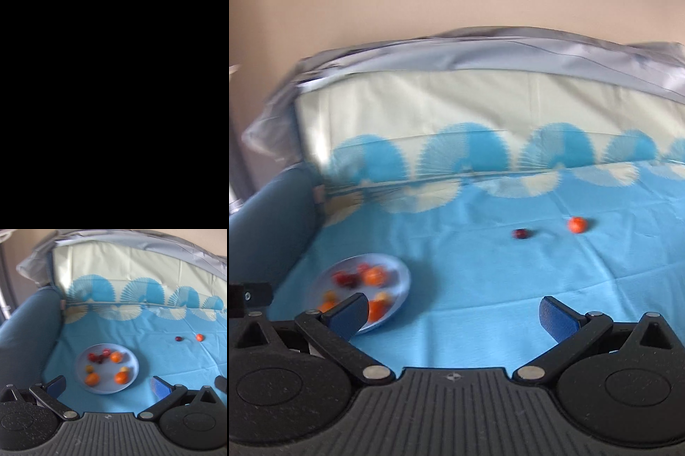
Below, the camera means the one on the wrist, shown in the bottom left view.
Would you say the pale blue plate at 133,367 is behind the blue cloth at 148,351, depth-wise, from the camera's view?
no
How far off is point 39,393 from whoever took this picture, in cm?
7.6 centimeters
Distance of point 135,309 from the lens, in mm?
709 millimeters
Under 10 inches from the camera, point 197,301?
no
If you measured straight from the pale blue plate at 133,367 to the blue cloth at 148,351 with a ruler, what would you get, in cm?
11.0 centimeters
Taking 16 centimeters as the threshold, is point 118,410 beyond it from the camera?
yes
